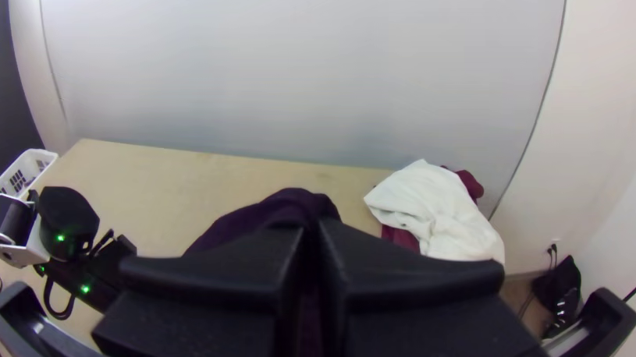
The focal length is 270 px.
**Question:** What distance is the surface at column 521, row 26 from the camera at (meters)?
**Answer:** It's 0.440 m away.

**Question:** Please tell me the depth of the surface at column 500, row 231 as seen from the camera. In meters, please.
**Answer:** It's about 0.880 m away.

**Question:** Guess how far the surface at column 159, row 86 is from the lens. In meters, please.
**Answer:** About 0.679 m.

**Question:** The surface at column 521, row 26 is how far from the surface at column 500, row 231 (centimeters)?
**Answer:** My estimate is 77.0 cm.

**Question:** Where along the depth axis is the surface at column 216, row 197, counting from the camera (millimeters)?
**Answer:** 532 mm, roughly.

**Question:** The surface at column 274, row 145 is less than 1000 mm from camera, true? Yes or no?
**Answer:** Yes.

